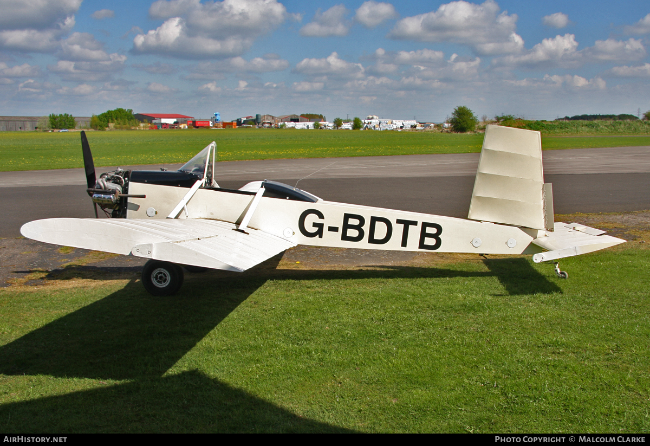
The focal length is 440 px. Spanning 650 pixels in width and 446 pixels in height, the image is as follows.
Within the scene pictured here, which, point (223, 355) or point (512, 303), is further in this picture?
point (512, 303)

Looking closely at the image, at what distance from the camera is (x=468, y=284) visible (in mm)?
6684

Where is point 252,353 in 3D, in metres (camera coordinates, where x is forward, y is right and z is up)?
(4.59, -0.75, -1.35)

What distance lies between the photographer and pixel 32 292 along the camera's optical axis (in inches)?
260

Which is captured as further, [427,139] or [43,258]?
[427,139]

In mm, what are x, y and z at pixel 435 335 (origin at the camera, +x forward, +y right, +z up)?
(4957, 1236, -1251)

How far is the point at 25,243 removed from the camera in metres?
9.77

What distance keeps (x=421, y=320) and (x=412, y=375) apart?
1.34 m

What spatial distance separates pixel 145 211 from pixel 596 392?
6.46 metres

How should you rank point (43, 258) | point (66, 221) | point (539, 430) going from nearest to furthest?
1. point (539, 430)
2. point (66, 221)
3. point (43, 258)

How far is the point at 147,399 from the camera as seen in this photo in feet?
12.4

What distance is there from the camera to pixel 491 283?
677cm

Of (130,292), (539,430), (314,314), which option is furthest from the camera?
(130,292)

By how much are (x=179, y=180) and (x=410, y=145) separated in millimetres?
45972

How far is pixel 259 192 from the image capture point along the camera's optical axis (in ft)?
23.0

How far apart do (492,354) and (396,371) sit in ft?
3.42

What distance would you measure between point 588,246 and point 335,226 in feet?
11.3

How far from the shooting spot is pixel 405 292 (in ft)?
21.1

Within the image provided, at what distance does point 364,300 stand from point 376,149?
37992mm

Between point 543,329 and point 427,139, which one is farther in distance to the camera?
point 427,139

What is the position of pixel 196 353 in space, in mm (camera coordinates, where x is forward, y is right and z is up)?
(4621, -1338, -1358)

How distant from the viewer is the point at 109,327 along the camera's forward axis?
532cm

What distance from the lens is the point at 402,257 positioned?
8812mm
